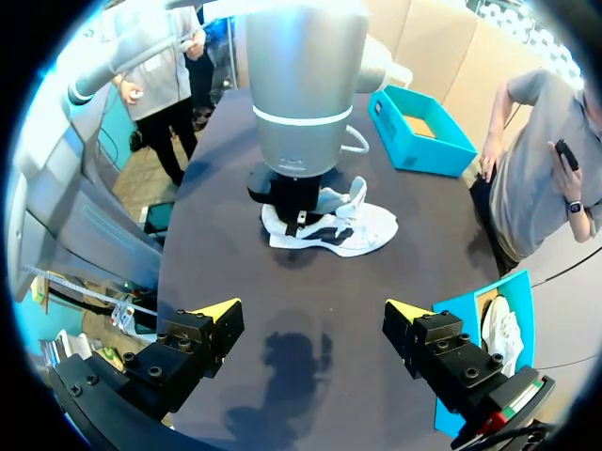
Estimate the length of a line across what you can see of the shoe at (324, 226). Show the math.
Actual span ≈ 25.8 cm
Edge pixels: (269, 243), (384, 209)
Span in pixels = √((384 − 269)² + (243 − 209)²) = 120 px
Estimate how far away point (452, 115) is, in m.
1.68
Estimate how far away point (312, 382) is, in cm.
30.4
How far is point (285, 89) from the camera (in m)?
0.12
